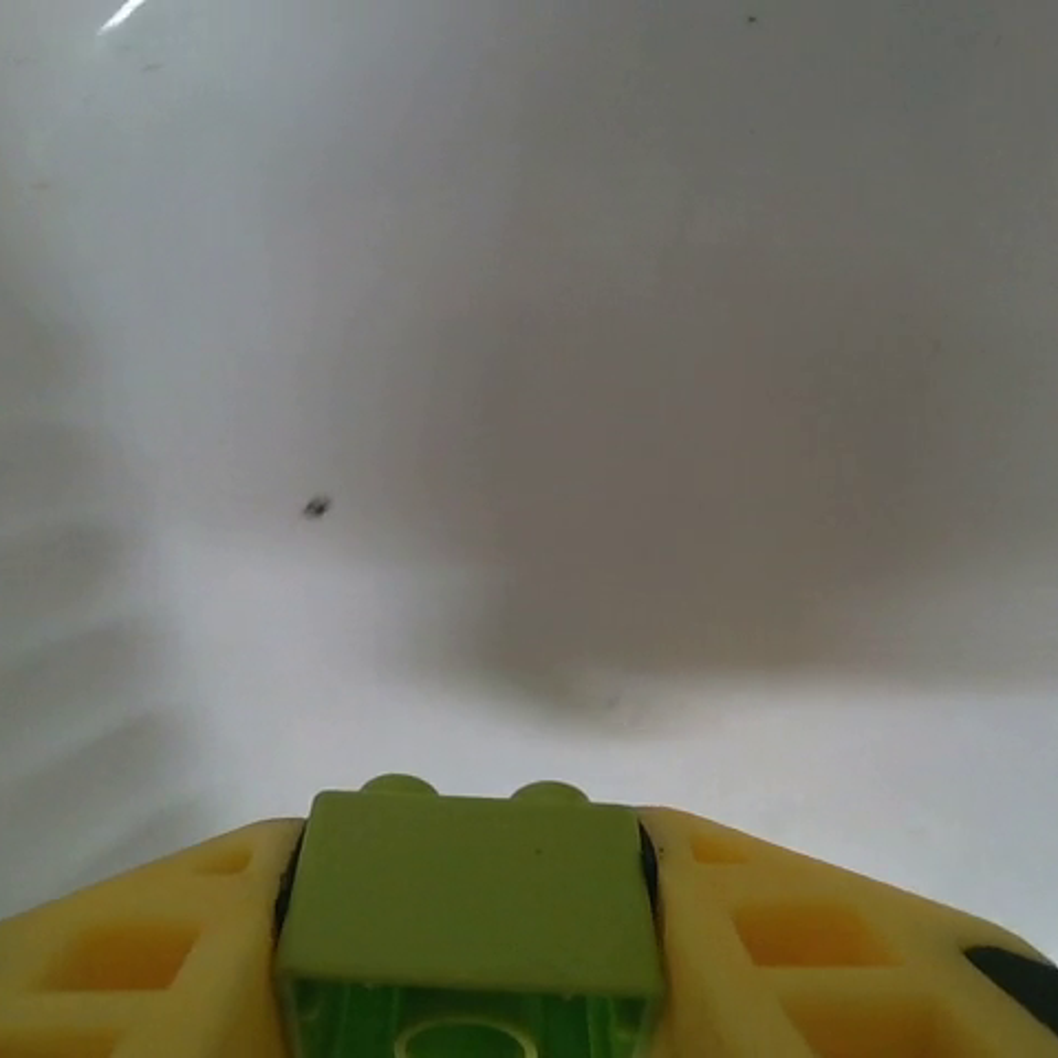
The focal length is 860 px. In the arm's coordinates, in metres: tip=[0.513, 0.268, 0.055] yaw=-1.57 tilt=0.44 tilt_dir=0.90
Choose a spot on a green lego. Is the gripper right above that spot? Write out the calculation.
Green lego: pixel (459, 926)
Going straight down, the gripper lands at: (464, 856)
Offset right in the picture: about 0.007 m
Offset up in the picture: about 0.007 m (measured in the arm's xy plane; from this camera angle, the point appears below the landing spot)
Picture right, in the arm's axes = (cos(yaw), sin(yaw)) = (cos(-1.57), sin(-1.57)) = (0.001, -1.000)
Picture up, in the arm's axes = (-sin(yaw), cos(yaw)) = (1.000, 0.001)
Move = offset right * picture right + offset up * picture up = 0.007 * (0.001, -1.000) + 0.007 * (1.000, 0.001) = (0.007, -0.007) m
Target = tip + move = (0.513, 0.268) + (0.007, -0.007) = (0.520, 0.261) m
Distance to move = sqrt(0.007^2 + (-0.007)^2) = 0.010 m
Lined up (within 0.02 m)? 0.010 < 0.02, so yes
